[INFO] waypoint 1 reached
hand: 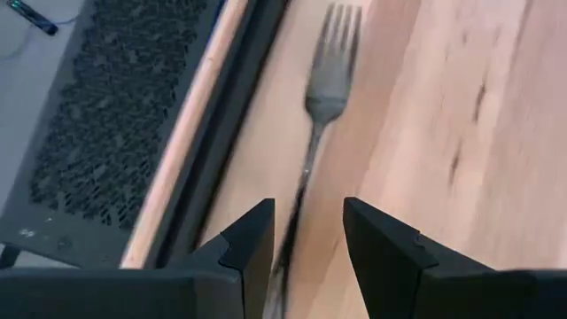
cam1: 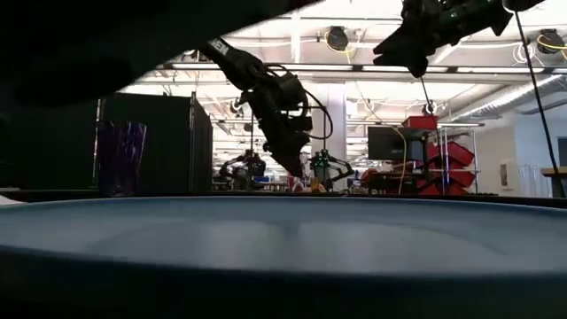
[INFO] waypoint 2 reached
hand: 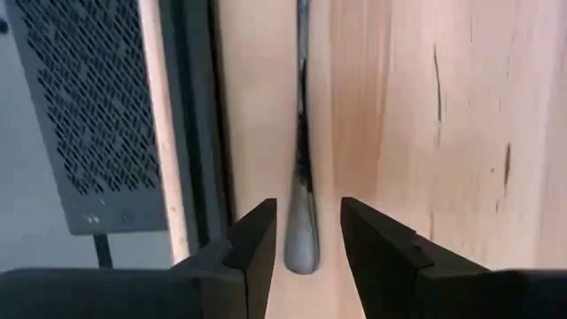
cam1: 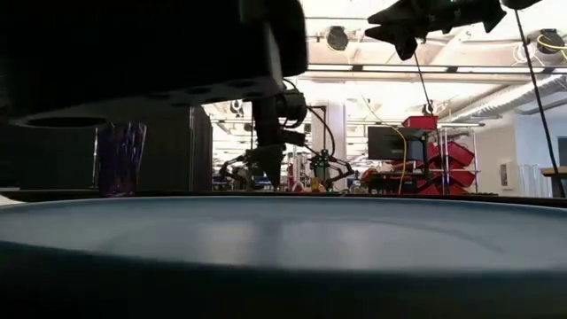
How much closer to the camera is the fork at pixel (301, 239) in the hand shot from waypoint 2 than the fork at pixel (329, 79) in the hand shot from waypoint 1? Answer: 25 mm
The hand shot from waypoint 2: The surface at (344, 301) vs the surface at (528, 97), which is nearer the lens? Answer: the surface at (528, 97)
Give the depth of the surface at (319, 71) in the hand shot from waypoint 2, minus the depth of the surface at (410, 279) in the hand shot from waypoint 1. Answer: 65 mm
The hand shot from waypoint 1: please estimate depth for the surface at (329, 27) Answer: 176 mm
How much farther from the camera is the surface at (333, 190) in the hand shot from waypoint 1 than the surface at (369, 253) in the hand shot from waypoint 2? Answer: 81 mm
